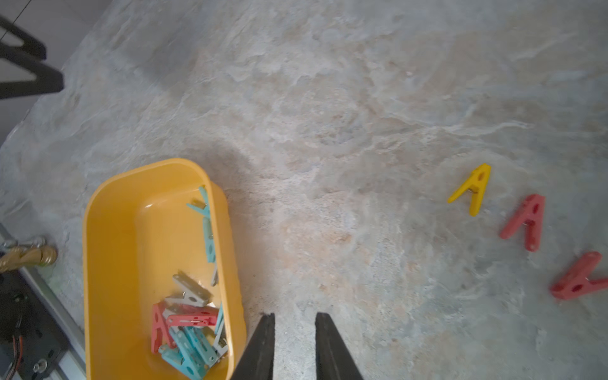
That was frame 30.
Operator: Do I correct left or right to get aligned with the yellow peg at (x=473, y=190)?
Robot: Right.
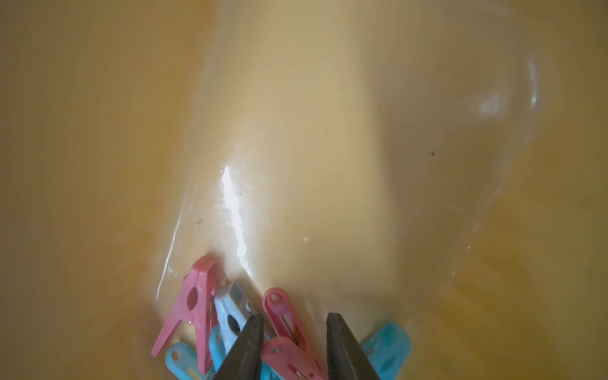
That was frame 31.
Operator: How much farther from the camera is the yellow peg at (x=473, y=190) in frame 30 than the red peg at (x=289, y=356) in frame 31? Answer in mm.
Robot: 148 mm.
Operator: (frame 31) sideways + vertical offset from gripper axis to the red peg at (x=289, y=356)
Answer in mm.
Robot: Left by 3 mm, down by 12 mm.
